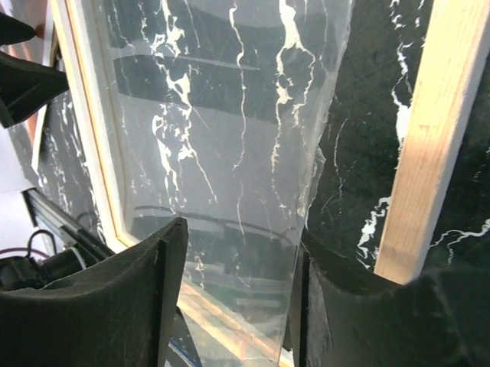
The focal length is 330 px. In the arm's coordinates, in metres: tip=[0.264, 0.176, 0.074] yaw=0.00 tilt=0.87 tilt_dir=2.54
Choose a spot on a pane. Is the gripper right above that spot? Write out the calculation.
Pane: pixel (216, 69)
Where the gripper would land: (308, 186)
Gap right in the image ≈ -0.073 m
Gap up in the image ≈ 0.059 m
Image right, in the arm's axes = (cos(yaw), sin(yaw)) = (cos(0.00), sin(0.00)) = (1.000, 0.000)
Image up, in the arm's axes = (-sin(yaw), cos(yaw)) = (0.000, 1.000)
Move = gap right × image right + gap up × image up = -0.073 × (1.000, 0.000) + 0.059 × (0.000, 1.000) = (-0.073, 0.059) m
New position = tip + move = (0.264, 0.176) + (-0.073, 0.059) = (0.191, 0.235) m
Distance to move = √((-0.073)² + 0.059²) = 0.094 m
Lined up (within 0.02 m)? 0.094 ≥ 0.02, so no
